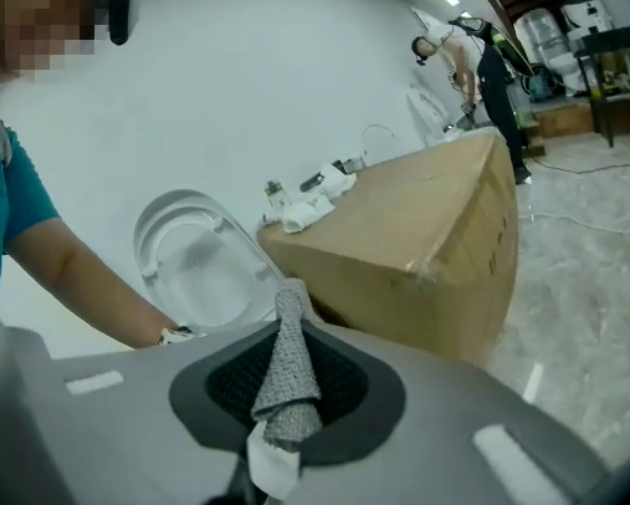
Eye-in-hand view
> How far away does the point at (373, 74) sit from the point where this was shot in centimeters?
108.7 cm
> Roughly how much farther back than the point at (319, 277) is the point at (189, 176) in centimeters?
24.8 cm
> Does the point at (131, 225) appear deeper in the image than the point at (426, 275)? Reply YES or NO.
YES
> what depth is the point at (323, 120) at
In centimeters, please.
93.8 cm
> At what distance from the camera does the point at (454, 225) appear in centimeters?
20.0 cm
